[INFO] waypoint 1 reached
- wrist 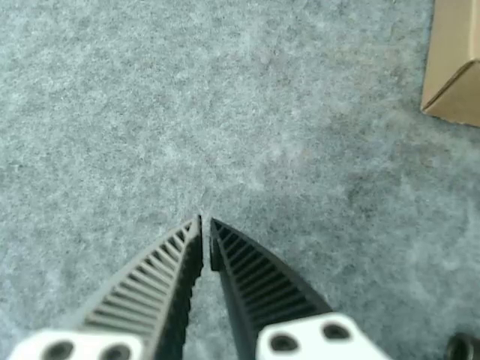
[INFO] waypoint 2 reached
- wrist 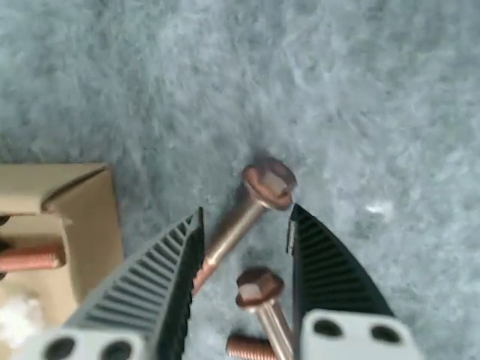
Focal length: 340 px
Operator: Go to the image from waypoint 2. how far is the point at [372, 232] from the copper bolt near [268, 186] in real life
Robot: Approximately 1.7 inches.
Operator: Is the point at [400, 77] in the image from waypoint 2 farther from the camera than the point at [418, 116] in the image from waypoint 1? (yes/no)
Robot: No.
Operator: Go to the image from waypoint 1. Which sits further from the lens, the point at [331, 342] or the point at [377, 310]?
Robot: The point at [377, 310].
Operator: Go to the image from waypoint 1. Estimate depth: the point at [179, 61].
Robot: Approximately 7.0 inches.
